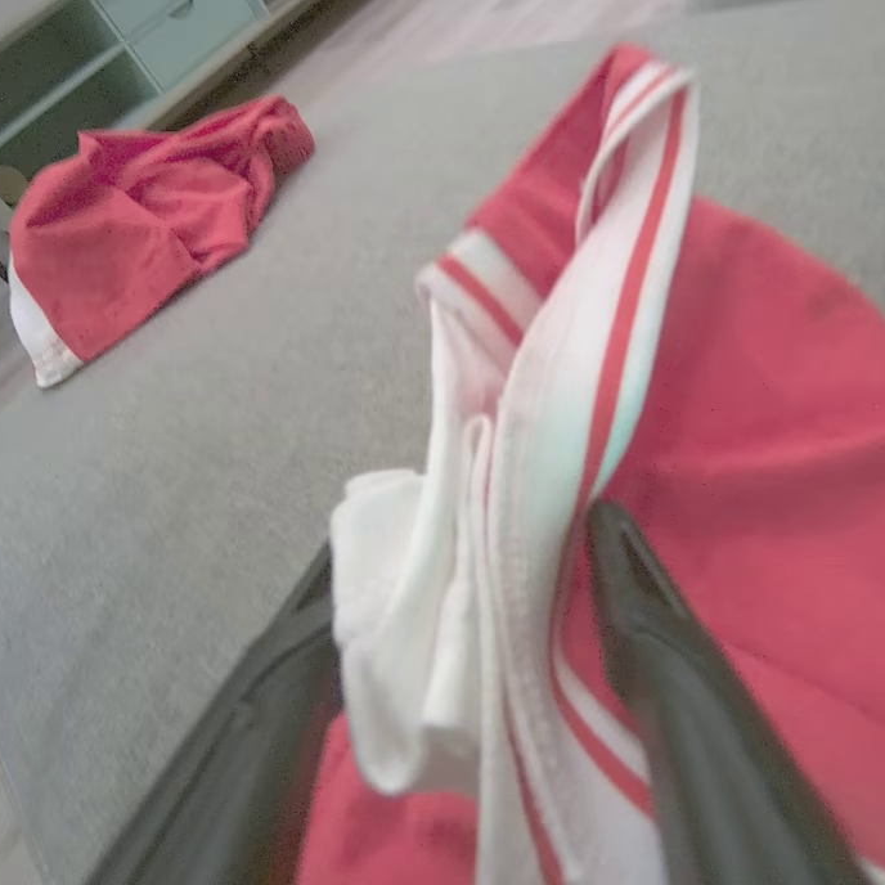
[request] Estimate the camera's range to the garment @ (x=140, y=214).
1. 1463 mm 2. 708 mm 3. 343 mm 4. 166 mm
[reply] 3
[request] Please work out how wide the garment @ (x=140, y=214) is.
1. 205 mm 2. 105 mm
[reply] 2
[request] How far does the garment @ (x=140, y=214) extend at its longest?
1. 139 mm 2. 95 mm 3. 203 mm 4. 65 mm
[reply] 3
